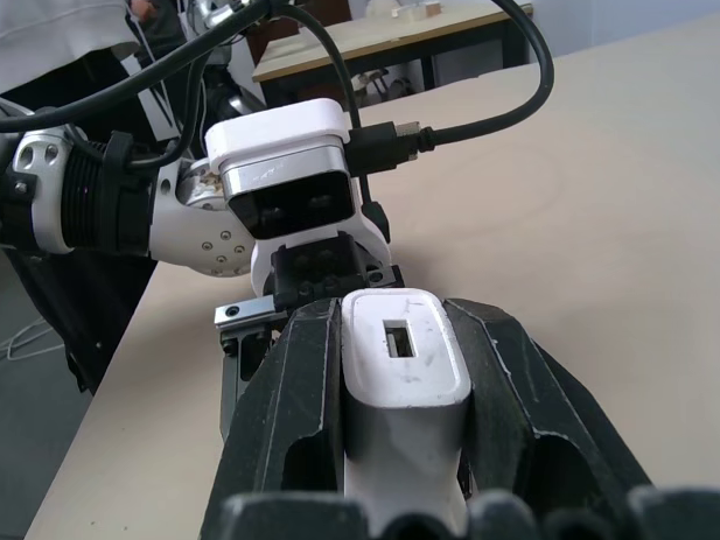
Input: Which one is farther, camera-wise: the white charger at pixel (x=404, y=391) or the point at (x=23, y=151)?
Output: That would be the point at (x=23, y=151).
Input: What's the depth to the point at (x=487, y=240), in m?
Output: It's 0.300 m away.
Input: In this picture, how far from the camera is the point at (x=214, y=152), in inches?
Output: The depth is 6.1 in.
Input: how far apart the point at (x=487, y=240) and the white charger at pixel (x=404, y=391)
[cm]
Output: They're about 23.9 cm apart.
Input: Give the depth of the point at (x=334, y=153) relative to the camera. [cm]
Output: Roughly 15.8 cm.
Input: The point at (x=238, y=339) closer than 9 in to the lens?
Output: Yes.
